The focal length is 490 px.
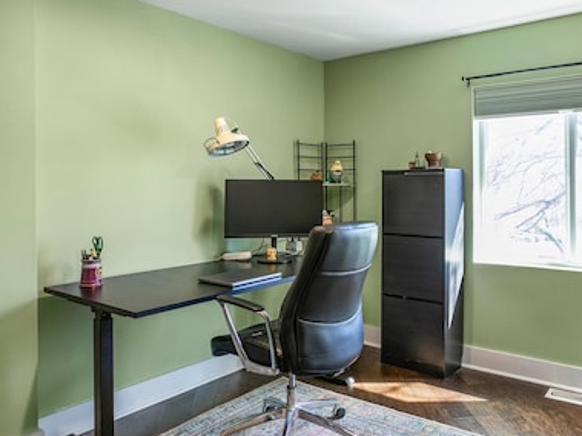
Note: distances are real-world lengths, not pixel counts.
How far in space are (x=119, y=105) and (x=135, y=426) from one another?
1747mm

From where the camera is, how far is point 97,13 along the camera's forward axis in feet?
9.18

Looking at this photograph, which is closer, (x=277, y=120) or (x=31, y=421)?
(x=31, y=421)

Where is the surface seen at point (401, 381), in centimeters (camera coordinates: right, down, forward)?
(73, 107, 312)

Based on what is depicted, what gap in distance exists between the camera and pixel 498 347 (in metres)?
3.20

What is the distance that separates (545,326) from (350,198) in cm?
177

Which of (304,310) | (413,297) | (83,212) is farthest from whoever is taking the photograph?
(413,297)

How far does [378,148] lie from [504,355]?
180 centimetres

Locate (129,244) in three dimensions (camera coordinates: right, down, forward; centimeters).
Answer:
(-89, 16, 292)

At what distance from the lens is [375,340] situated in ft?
12.7

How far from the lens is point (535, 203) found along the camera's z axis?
3.11 m

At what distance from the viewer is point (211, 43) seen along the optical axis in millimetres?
3324

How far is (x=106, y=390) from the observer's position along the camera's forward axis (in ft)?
7.47

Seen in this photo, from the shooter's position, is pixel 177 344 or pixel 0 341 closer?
pixel 0 341

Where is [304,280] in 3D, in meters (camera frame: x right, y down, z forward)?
(0.07, 0.27, 2.10)

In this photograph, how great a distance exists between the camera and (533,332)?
3.03 m

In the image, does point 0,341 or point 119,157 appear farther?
point 119,157

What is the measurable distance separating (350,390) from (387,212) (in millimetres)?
1220

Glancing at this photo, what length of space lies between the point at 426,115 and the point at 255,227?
4.94ft

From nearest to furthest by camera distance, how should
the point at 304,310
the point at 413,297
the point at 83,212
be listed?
the point at 304,310 → the point at 83,212 → the point at 413,297

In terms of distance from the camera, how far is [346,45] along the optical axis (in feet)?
12.1

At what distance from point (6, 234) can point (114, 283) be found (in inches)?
20.5

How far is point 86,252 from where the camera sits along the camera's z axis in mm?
2620
